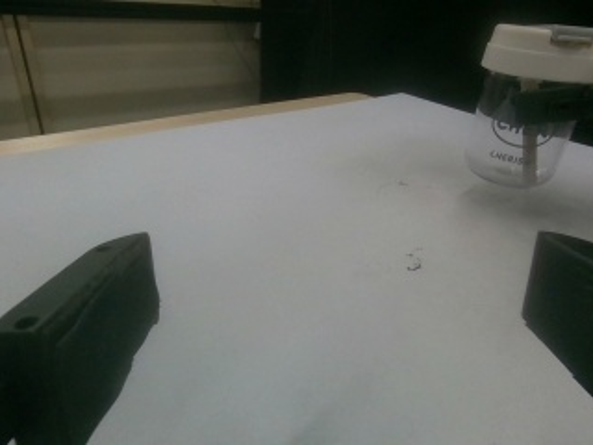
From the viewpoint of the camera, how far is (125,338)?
7.7 cm

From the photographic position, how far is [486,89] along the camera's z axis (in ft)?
1.017

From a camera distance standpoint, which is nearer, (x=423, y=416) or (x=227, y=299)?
(x=423, y=416)

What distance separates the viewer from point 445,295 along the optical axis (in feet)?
0.793

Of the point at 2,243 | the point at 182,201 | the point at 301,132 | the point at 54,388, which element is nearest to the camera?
the point at 54,388

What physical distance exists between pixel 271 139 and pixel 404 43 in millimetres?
684

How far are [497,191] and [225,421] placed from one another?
0.331 metres

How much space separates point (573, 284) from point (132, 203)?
0.938 feet

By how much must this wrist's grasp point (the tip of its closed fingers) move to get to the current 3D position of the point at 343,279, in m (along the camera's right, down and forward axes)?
(0.018, 0.027, 0.133)

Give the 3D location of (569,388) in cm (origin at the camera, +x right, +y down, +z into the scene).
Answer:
(13.1, 8.0, 19.0)

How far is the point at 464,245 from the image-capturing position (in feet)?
0.957

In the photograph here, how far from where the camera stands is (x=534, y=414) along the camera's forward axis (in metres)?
0.176

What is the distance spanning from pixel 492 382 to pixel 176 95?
1.661m

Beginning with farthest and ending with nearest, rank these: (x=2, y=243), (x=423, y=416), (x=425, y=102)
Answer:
1. (x=425, y=102)
2. (x=2, y=243)
3. (x=423, y=416)

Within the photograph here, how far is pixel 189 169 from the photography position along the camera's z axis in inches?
14.05

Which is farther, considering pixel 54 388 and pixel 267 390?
pixel 267 390

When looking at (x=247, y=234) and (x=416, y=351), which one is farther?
(x=247, y=234)

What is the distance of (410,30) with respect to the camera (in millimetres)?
934

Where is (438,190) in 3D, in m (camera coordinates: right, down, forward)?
(0.131, -0.030, 0.371)

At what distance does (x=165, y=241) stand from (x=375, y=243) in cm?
14.2

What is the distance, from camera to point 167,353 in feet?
0.612

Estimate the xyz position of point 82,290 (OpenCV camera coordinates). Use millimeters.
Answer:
(-36, 11, 67)

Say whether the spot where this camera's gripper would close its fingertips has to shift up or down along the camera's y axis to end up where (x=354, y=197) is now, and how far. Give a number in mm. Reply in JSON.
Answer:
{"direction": "up", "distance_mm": 29}

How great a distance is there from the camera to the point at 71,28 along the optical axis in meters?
1.301

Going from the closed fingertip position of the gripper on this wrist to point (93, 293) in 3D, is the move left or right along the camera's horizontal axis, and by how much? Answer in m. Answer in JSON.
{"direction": "left", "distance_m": 0.045}

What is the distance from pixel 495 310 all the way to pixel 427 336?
54 millimetres

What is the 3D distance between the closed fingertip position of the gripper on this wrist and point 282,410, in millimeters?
91
